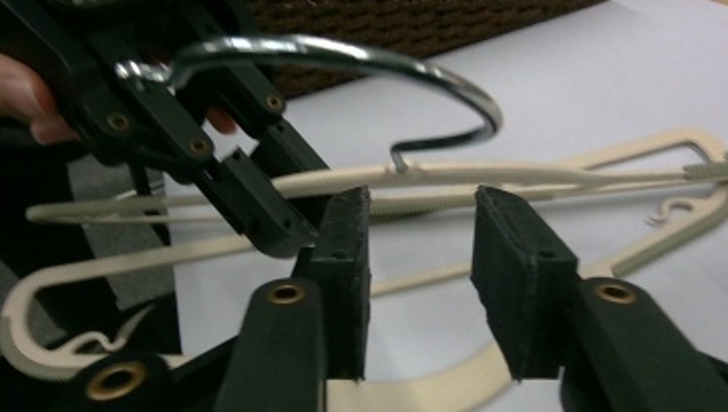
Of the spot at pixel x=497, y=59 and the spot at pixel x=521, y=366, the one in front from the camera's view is the spot at pixel x=521, y=366.
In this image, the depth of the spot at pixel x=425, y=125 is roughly 31 centimeters.
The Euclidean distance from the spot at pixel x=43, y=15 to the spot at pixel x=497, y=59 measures 32 centimeters.
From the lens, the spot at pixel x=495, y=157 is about 28 centimeters away.
